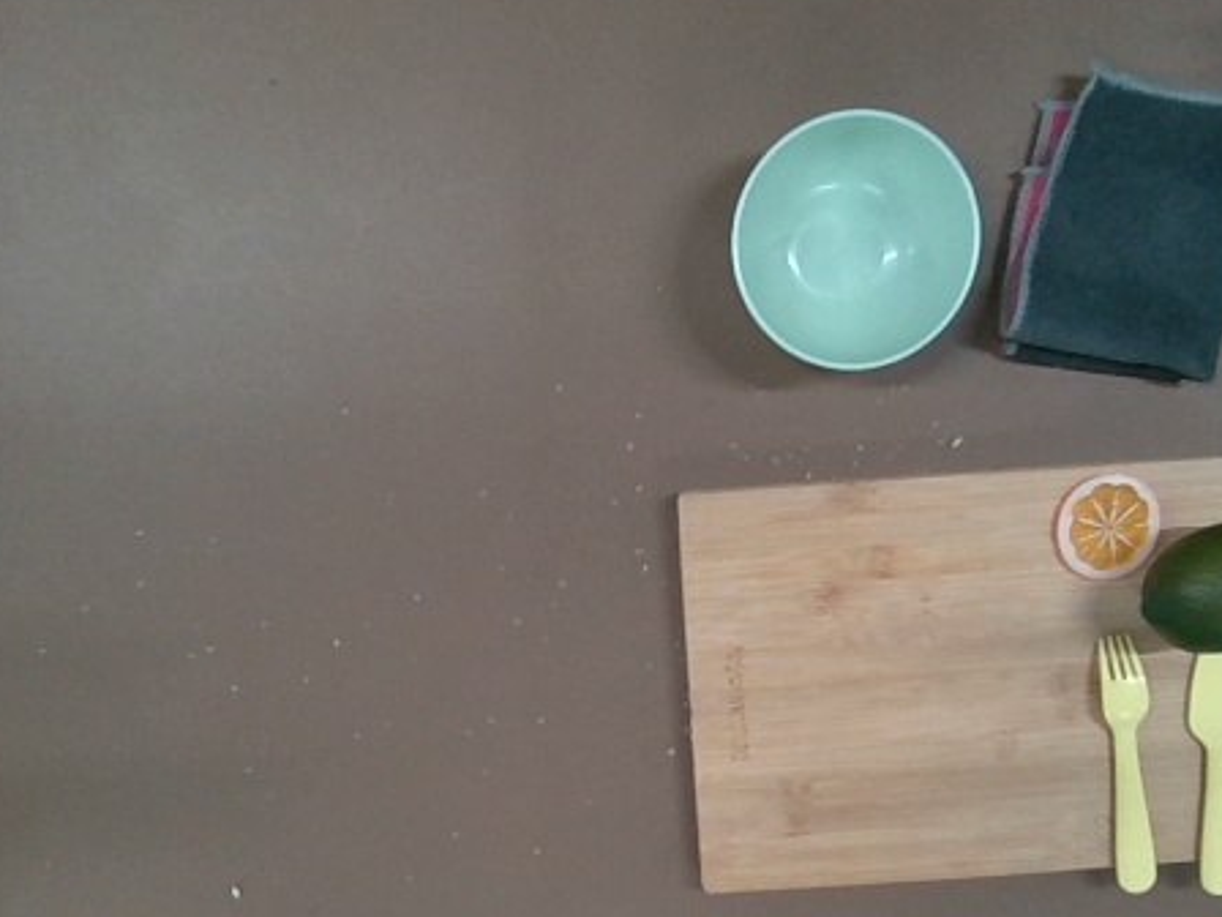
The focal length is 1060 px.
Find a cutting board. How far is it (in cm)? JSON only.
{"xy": [964, 670], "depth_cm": 59.1}
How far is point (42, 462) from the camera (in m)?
0.587
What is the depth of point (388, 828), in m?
0.633
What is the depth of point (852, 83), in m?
0.539
